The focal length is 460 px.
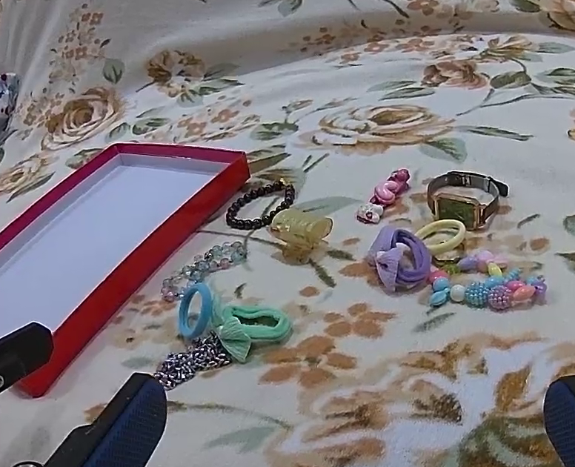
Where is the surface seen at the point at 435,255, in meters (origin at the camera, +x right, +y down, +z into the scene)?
(0.095, 0.014, 0.283)

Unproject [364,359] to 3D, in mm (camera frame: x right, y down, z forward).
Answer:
(38, 64, 224)

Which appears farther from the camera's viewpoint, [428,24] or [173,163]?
[428,24]

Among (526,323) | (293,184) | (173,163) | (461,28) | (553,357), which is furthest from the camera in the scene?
(461,28)

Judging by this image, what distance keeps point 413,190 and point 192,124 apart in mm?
370

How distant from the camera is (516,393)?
0.177 meters

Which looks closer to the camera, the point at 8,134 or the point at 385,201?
the point at 385,201

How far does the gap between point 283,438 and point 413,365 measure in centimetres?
7.3

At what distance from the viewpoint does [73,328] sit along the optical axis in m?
0.291

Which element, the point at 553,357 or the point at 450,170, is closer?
the point at 553,357

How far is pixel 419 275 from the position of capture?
0.259 meters

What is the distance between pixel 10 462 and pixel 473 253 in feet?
1.053

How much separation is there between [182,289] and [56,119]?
610 millimetres

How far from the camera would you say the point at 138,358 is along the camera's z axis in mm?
277

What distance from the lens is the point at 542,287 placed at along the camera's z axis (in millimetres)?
222

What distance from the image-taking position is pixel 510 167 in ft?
1.111

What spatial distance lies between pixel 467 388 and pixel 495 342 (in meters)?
0.034

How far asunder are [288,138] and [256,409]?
0.341m

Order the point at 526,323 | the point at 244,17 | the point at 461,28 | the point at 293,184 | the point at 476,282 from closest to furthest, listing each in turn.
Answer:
the point at 526,323 < the point at 476,282 < the point at 293,184 < the point at 461,28 < the point at 244,17

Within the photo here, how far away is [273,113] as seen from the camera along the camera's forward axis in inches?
22.18

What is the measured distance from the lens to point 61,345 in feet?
0.925

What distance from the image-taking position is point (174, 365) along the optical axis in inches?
10.38

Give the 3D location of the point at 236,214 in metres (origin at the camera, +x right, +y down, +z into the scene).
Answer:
(-0.046, -0.017, 0.409)
